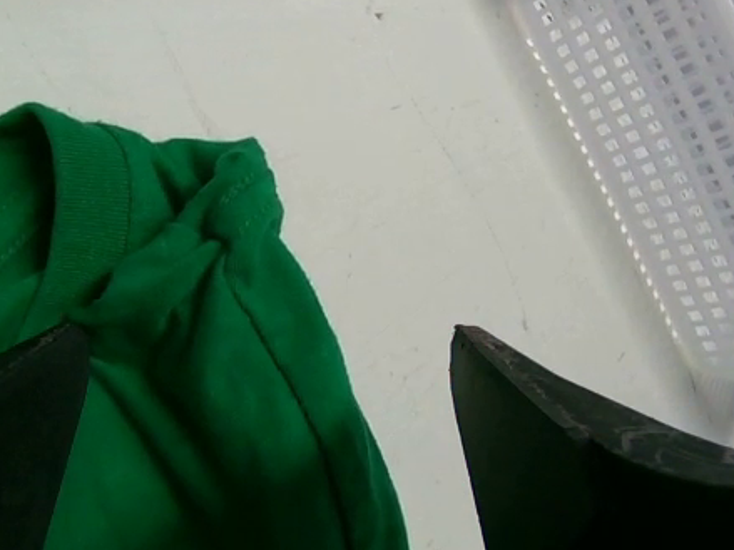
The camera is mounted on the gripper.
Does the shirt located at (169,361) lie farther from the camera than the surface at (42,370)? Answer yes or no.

Yes.

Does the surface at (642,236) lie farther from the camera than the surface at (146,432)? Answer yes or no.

Yes.

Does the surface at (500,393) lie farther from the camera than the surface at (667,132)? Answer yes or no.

No.

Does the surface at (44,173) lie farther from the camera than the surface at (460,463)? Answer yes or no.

No.

